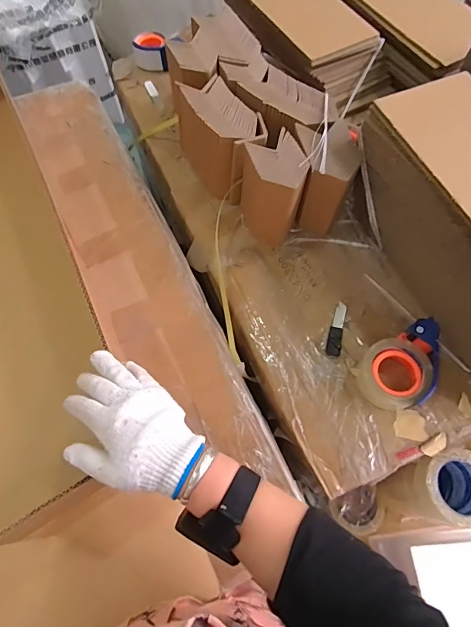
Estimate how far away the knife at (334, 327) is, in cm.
69.5
